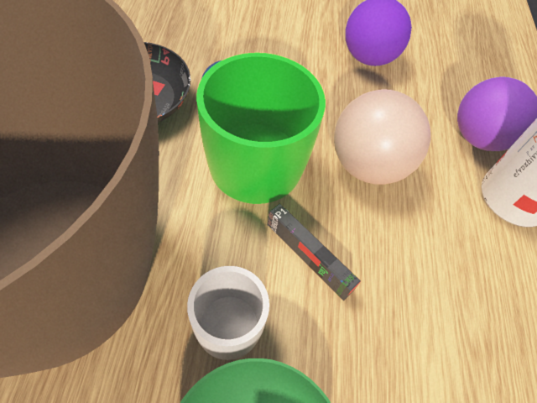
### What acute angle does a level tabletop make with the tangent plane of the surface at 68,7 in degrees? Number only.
87

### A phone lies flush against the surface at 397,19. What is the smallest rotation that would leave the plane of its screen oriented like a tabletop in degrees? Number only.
35

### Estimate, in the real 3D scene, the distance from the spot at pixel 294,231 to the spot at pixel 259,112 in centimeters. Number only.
10

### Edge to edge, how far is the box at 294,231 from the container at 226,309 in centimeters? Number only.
4

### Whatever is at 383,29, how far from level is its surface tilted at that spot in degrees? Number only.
50

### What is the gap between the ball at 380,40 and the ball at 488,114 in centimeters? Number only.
7

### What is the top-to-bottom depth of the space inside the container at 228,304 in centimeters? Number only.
4

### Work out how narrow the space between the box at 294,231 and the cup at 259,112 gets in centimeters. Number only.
1

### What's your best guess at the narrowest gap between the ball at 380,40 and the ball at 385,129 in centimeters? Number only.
6

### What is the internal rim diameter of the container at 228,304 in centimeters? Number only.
4

